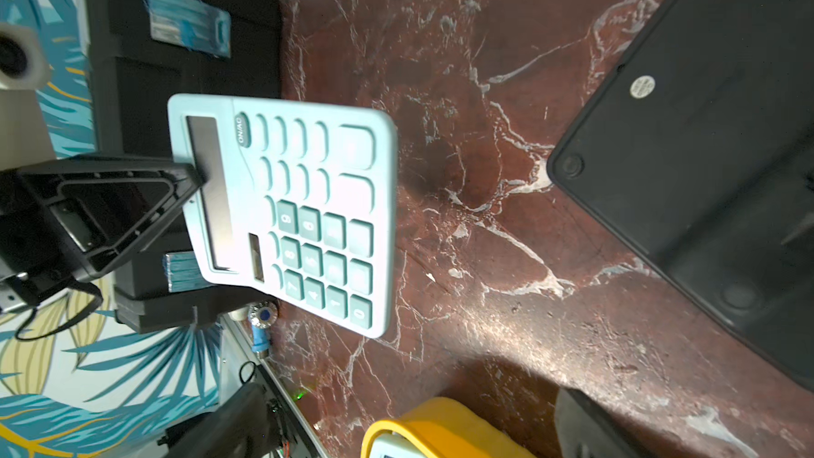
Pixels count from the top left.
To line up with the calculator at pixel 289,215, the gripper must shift left.
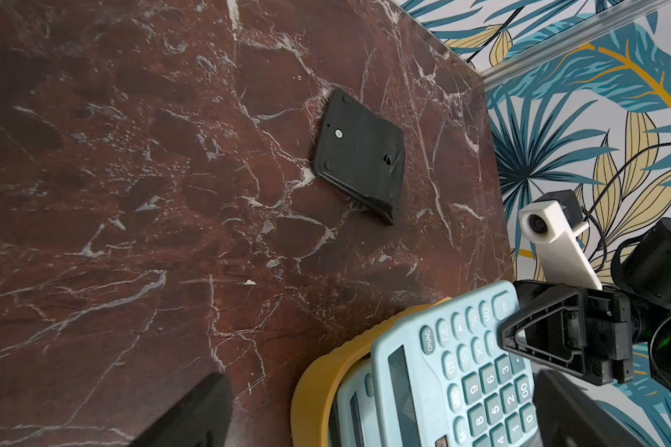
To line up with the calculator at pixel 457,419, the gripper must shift right.
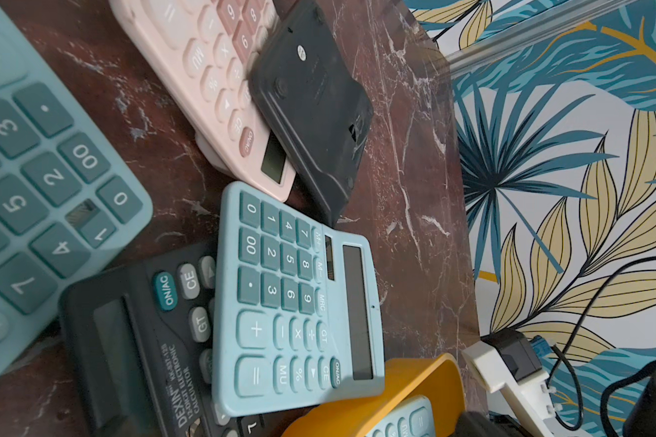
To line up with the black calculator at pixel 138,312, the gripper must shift left.
